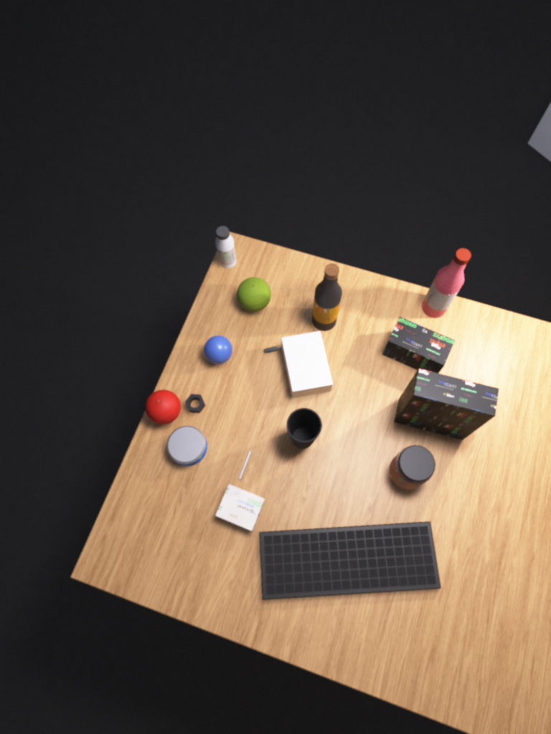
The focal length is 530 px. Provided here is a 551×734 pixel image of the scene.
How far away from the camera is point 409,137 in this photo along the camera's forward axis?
253.5cm

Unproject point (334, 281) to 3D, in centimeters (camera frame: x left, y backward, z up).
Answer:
(-12.2, -109.8, 17.7)

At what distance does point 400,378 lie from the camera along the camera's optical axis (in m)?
1.24

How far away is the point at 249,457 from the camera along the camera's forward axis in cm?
117.1

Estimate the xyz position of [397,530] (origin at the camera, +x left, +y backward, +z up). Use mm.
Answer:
(-253, -1098, -339)

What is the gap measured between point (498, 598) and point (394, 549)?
22.4 centimetres

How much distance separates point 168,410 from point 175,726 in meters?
1.18

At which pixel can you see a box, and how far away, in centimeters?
(445,404), 101.5 centimeters

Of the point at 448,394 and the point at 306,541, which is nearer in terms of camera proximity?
the point at 448,394

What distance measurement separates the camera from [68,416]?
6.766ft

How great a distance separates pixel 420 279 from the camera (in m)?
2.26

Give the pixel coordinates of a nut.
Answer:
[195, 398]

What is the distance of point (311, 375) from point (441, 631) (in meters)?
0.58

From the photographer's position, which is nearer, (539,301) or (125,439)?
(125,439)

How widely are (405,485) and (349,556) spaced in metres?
0.19

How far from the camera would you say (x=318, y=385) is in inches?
46.49

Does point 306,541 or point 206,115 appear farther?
point 206,115

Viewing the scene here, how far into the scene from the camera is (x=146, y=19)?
2859mm

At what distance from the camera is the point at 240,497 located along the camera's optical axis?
1.11 metres
